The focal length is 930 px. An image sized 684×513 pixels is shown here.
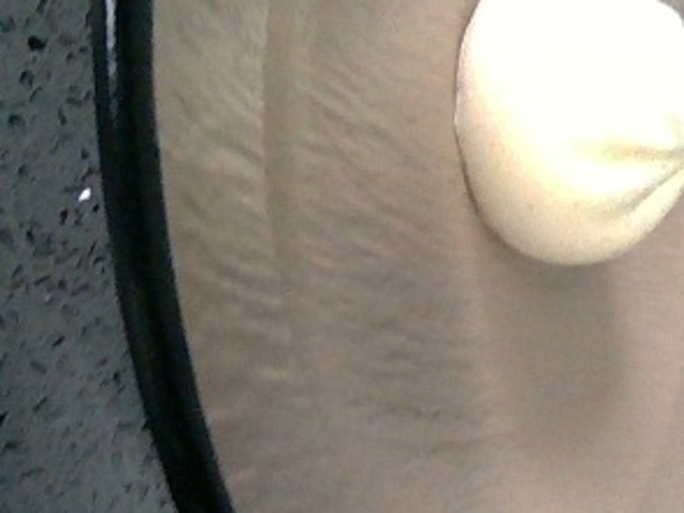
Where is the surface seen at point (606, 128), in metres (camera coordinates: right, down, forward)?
(0.045, -0.021, 0.159)

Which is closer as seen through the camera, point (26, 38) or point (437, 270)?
point (26, 38)

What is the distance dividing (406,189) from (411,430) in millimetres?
43

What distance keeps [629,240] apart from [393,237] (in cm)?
4.7

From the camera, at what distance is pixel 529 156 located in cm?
16.4

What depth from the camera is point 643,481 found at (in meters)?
0.217

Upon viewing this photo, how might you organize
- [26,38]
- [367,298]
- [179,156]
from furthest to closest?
[367,298] → [26,38] → [179,156]

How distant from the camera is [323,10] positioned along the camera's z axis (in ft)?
0.499

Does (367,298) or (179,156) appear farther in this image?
(367,298)

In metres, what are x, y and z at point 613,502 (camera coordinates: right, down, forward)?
(0.063, 0.057, 0.207)

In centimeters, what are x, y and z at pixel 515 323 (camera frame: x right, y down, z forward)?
(3.8, 1.5, 19.9)

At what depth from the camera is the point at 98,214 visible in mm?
142

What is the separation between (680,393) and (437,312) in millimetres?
96

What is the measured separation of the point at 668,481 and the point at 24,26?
0.175 m

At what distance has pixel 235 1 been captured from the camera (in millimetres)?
107

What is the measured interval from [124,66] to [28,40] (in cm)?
5.9

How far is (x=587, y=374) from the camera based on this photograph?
22.0 centimetres

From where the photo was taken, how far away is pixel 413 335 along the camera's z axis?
0.546 feet

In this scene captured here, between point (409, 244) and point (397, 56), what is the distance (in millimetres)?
33

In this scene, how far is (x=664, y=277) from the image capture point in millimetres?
241

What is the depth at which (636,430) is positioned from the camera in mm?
223

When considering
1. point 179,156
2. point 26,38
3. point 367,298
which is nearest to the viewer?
point 179,156
